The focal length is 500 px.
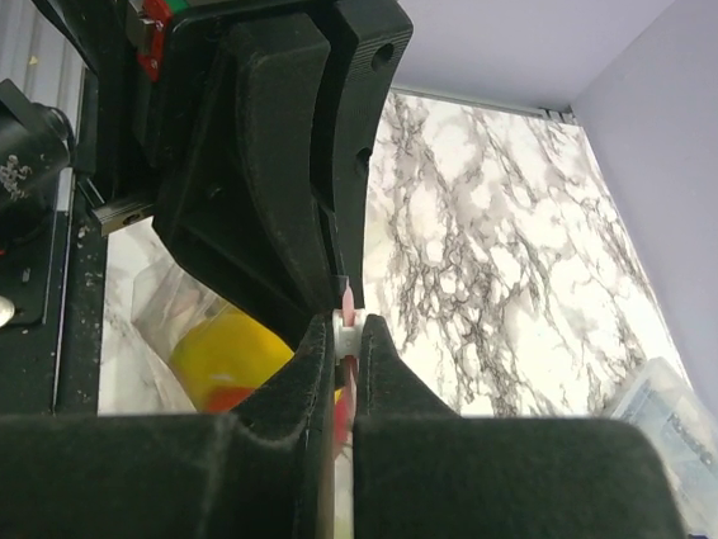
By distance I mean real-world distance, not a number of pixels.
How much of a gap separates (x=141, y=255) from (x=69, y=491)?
0.48 meters

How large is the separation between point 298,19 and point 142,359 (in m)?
0.39

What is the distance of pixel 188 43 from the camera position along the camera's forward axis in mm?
98

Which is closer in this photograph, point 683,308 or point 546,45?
point 683,308

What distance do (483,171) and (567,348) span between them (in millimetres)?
261

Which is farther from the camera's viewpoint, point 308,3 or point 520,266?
point 520,266

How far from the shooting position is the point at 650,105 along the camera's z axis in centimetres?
72.4

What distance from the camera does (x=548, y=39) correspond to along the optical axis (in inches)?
28.27

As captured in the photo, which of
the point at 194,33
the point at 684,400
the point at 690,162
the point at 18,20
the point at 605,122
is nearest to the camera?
the point at 194,33

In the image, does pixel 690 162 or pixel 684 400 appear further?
pixel 690 162

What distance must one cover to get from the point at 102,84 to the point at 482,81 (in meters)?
0.75

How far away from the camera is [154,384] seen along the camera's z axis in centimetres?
42.8

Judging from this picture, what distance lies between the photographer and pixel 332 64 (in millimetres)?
119

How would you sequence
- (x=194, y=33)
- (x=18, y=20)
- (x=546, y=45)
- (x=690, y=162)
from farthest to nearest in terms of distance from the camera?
(x=546, y=45)
(x=690, y=162)
(x=18, y=20)
(x=194, y=33)

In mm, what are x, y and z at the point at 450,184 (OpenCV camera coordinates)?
(122, -113, 656)

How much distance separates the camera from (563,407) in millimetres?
569

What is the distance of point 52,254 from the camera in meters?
0.44

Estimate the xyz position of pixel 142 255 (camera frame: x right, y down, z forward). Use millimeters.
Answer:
(-202, -13, 470)

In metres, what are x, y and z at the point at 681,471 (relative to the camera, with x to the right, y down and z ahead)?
(0.370, 0.231, 0.556)

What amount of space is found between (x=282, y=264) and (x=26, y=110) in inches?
11.51

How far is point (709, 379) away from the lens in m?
0.64

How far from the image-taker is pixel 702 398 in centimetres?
65.1

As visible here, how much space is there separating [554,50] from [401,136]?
0.30 m
